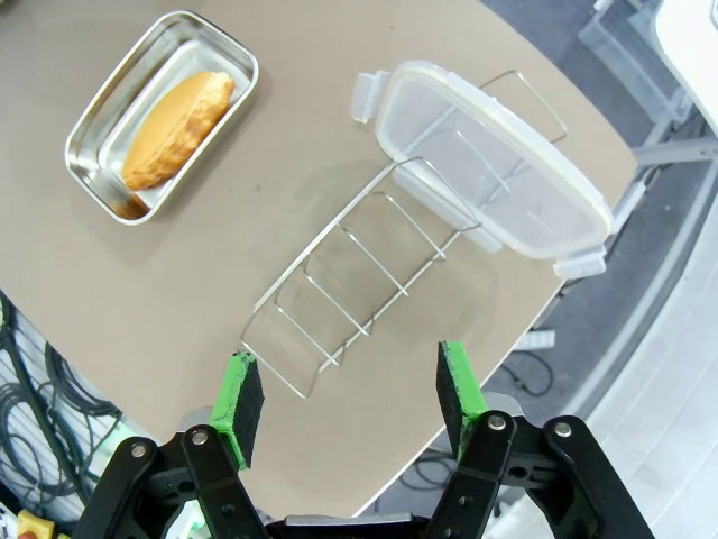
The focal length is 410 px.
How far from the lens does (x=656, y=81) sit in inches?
45.09

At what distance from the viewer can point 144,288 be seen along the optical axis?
1.242 feet

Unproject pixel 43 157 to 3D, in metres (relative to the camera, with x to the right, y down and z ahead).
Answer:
(-0.391, -0.143, 0.373)

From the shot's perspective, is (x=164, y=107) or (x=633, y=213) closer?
(x=164, y=107)

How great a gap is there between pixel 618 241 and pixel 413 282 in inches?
44.49

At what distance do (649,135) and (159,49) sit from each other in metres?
1.520

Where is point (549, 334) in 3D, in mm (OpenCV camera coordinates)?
(583, 185, 1185)

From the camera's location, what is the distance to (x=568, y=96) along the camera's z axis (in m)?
0.378

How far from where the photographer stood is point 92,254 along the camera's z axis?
0.379m

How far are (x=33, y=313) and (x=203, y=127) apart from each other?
318mm

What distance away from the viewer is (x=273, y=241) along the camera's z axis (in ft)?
1.247

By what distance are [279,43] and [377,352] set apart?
0.330 metres

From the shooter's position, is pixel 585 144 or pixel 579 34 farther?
pixel 579 34

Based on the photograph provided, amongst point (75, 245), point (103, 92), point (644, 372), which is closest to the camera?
point (103, 92)

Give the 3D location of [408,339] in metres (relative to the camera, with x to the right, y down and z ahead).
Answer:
(0.043, 0.062, 0.386)

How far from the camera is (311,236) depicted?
1.247 feet

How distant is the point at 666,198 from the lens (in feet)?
3.845

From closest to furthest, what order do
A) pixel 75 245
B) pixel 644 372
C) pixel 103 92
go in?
1. pixel 103 92
2. pixel 75 245
3. pixel 644 372

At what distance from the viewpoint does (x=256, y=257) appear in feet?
1.248

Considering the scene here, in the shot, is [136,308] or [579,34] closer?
[136,308]

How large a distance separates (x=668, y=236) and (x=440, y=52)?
51.05 inches

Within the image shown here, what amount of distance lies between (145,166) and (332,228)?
0.612ft

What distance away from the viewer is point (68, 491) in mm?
386
